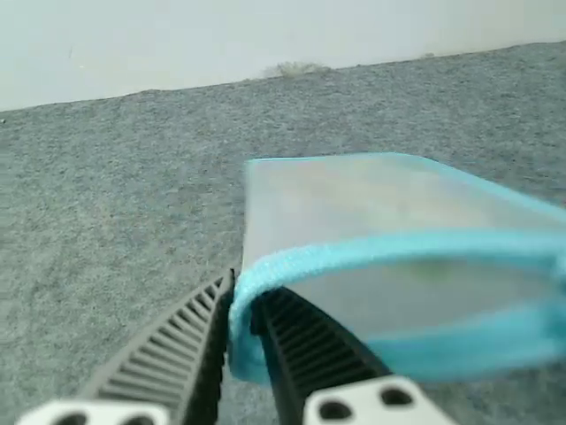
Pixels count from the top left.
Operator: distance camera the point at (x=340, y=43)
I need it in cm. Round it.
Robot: 42 centimeters
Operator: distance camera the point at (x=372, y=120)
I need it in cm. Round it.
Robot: 36 centimeters
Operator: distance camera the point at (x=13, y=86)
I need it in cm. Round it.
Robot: 42 centimeters
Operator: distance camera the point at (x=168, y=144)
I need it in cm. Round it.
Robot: 36 centimeters
